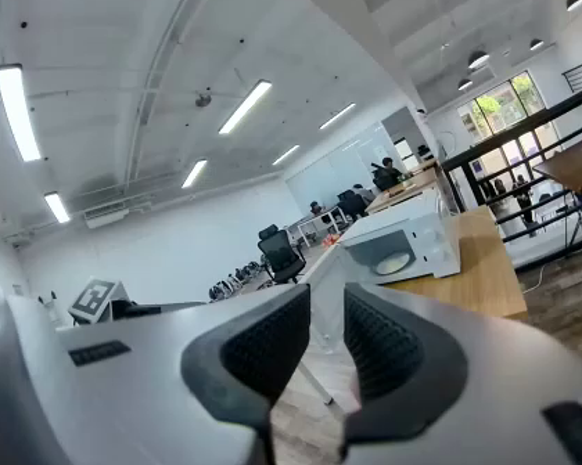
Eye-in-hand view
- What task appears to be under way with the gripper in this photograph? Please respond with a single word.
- Unclear
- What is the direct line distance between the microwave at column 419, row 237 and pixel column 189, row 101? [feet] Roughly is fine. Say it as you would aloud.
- twelve feet
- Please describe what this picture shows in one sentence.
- The picture shows a tilted view, past the dark-padded jaws of a gripper, of a bright office-like room with white walls, ceiling strip lights, a white microwave on a wooden surface, a black office chair, and several people in the background.
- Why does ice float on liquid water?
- Ice floats because it is less dense than liquid water.
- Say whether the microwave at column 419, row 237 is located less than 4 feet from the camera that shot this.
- yep
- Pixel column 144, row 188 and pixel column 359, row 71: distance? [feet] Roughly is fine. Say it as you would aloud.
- eighteen feet
